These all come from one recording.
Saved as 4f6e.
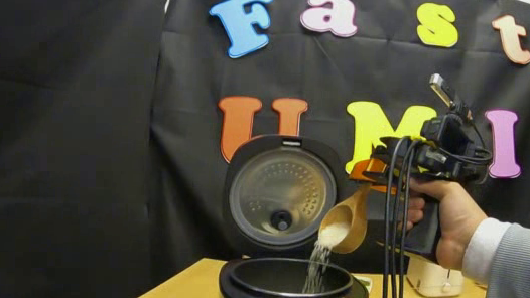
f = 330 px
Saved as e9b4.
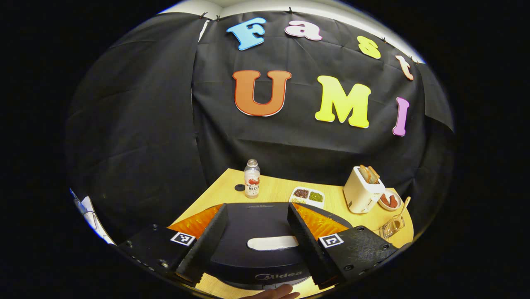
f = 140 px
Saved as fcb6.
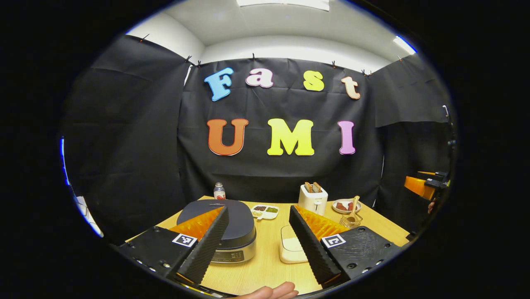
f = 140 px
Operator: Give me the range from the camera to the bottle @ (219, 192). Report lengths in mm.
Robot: 631
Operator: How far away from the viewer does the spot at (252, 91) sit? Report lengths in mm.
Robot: 932
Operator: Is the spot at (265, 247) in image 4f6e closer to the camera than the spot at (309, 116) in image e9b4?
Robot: yes
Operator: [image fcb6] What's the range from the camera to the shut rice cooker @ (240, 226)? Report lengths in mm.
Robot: 274
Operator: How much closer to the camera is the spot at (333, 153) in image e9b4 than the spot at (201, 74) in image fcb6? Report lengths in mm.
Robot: 245
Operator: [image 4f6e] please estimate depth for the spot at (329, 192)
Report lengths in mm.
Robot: 579
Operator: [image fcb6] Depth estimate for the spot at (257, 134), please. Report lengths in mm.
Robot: 929
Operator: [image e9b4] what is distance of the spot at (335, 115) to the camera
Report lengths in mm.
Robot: 614
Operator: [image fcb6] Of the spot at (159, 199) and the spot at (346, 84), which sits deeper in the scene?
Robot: spot at (346, 84)
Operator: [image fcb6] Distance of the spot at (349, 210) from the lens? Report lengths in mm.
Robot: 572
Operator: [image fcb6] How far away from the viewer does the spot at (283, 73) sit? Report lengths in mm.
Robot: 923
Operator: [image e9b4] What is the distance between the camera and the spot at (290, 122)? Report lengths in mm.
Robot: 669
